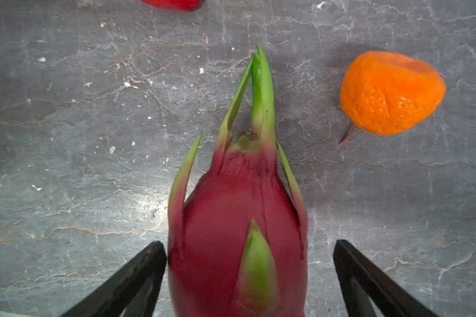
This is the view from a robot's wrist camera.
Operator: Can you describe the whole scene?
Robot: A grey, stone-look surface with pale cracks and specks holds a few brightly coloured items. A pinkish-red dragon fruit with green tips sits at the bottom centre between two dark gripper fingers. A wrinkled orange item with a short stem lies at the upper right, and part of something red shows at the top edge.
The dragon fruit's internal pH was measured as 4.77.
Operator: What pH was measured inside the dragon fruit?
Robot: pH 4.77
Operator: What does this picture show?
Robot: A gripper's two dark fingers are positioned around a pink dragon fruit with green-tipped scales on a grey surface, with a wrinkled orange item nearby.
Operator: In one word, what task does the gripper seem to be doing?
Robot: Grasping
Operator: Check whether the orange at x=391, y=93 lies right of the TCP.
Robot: yes
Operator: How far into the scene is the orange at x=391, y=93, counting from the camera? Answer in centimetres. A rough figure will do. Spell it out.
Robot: eleven centimetres
